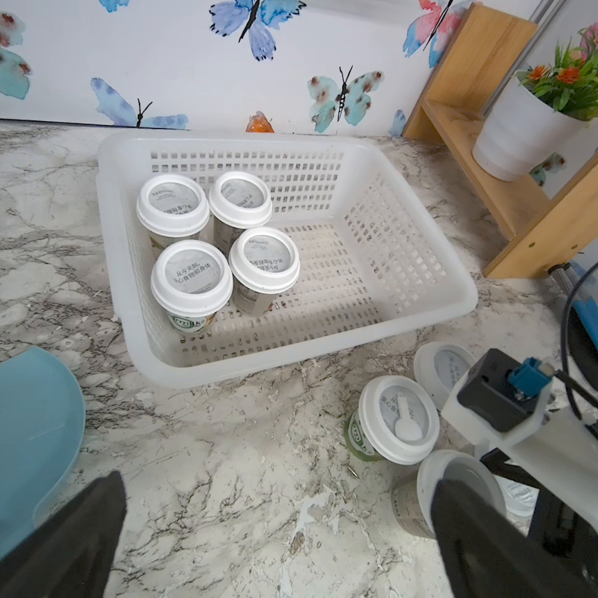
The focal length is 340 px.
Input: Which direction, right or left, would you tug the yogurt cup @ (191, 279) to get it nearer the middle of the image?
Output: Right
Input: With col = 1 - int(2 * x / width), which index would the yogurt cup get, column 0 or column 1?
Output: Column 1
